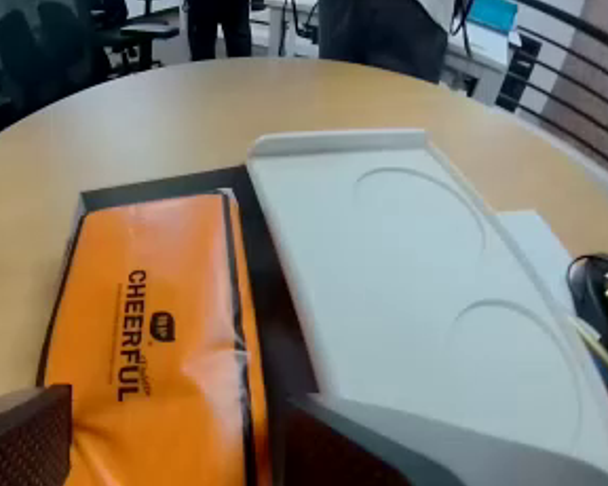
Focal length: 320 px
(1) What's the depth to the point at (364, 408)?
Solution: about 104mm
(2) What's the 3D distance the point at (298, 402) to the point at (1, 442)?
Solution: about 92mm
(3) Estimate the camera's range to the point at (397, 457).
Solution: about 74mm
